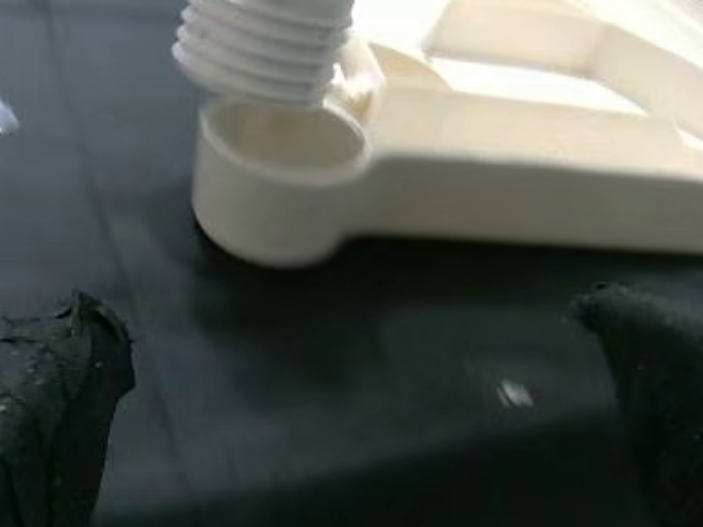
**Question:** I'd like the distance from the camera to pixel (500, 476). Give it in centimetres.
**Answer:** 21.9 centimetres

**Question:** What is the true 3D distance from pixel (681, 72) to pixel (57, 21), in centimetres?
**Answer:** 32.7 centimetres

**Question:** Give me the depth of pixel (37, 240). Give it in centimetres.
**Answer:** 22.4 centimetres

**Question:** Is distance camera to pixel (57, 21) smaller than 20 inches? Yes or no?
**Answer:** yes

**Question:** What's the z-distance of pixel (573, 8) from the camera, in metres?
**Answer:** 0.435 metres

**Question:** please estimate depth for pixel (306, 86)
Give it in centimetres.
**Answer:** 23.1 centimetres

